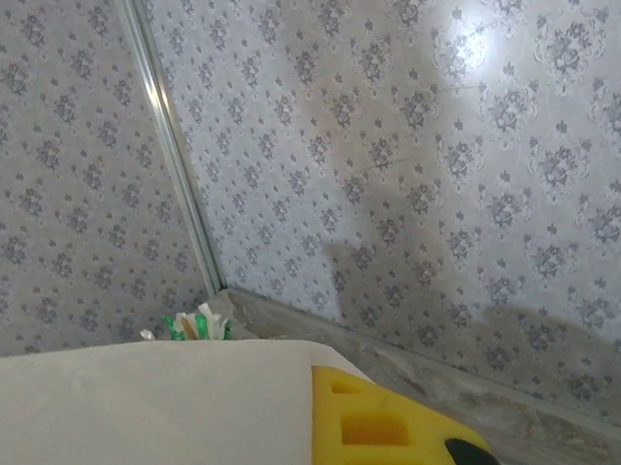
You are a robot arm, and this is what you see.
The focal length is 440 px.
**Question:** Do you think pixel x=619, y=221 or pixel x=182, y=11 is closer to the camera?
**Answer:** Pixel x=619, y=221

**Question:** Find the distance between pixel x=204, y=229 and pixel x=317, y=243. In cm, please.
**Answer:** 32.9 centimeters

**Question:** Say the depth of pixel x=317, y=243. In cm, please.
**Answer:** 81.9 centimeters

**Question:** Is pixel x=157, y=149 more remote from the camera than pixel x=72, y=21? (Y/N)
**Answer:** Y

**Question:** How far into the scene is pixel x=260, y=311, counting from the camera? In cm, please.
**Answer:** 95.4 centimeters

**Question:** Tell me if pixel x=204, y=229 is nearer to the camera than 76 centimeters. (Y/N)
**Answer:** N

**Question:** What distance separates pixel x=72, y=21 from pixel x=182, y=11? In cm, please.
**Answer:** 19.2 centimeters

